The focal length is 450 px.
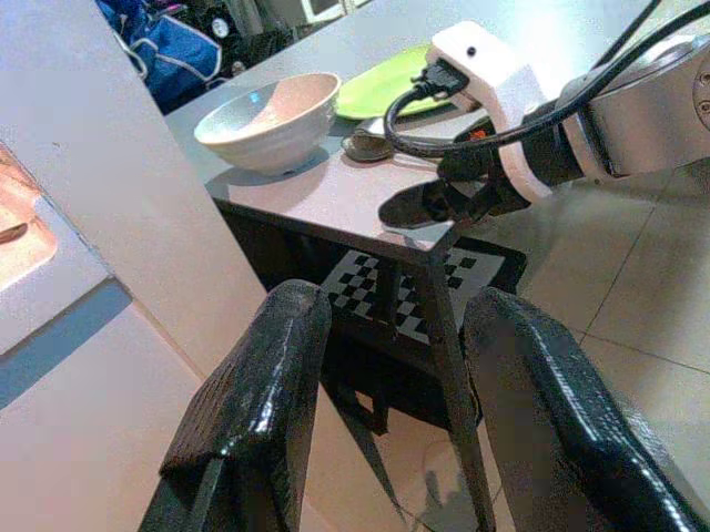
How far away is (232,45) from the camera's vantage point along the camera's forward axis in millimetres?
1129

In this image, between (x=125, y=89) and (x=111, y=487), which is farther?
(x=111, y=487)

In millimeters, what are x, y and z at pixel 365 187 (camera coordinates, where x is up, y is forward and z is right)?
(68, 390, 4)

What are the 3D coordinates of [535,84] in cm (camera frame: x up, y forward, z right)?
(10.0, 24.5, 9.5)

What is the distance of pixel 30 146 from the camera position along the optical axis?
9.91 inches

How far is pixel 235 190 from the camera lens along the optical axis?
46.3 centimetres

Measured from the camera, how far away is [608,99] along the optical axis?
20.3cm

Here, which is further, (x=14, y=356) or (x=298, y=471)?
(x=14, y=356)

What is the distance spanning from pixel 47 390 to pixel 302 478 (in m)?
0.309

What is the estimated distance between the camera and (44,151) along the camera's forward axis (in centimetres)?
25.7

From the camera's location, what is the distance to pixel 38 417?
304 millimetres

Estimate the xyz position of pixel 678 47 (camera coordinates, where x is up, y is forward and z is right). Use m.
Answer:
(0.090, 0.184, 0.129)

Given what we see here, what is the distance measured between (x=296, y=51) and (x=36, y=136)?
71.4cm

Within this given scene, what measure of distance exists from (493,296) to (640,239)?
3.941 feet

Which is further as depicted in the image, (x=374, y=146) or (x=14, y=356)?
(x=374, y=146)

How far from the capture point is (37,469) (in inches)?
12.35

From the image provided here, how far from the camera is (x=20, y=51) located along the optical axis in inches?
9.37

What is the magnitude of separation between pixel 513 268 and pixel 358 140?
52.9 centimetres

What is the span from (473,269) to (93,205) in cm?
72.9

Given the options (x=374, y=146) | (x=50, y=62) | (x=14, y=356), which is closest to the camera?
(x=50, y=62)

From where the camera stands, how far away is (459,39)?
0.240 meters

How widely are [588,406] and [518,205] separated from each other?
0.225 m

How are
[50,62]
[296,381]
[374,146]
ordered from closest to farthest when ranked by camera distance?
[296,381] → [50,62] → [374,146]
